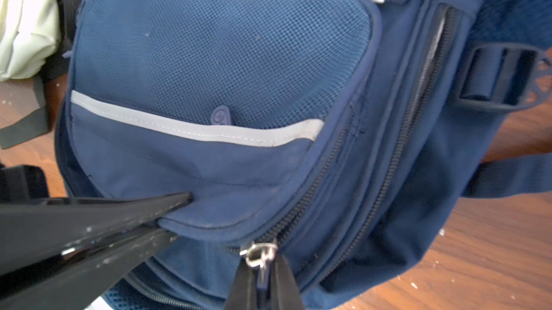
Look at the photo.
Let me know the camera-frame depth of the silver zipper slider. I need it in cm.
9.3

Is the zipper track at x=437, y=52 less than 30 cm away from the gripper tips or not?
Yes.

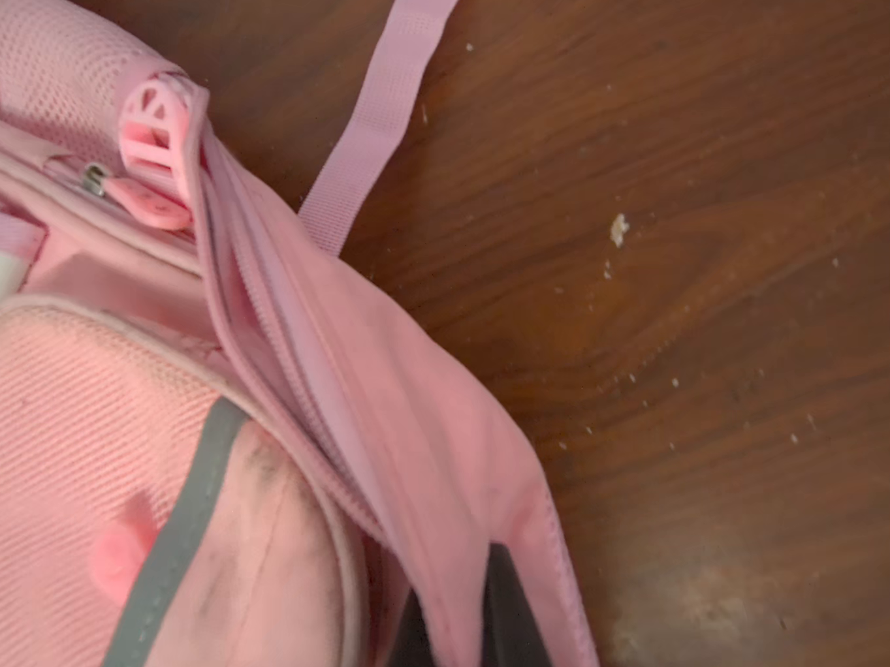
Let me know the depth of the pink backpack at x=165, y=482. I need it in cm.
10.5

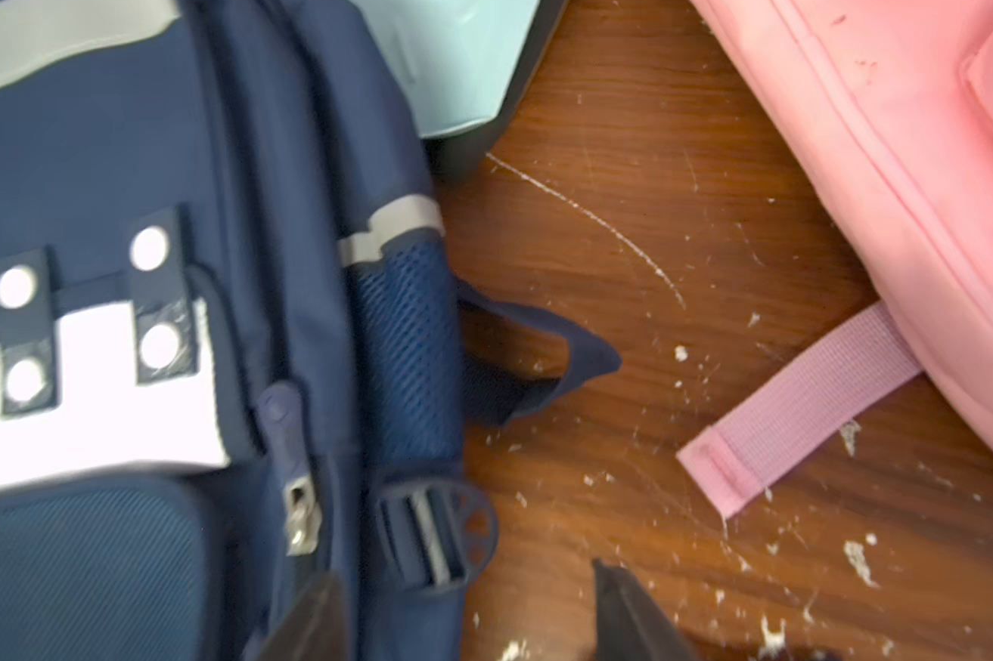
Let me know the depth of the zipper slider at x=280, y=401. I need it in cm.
14.7

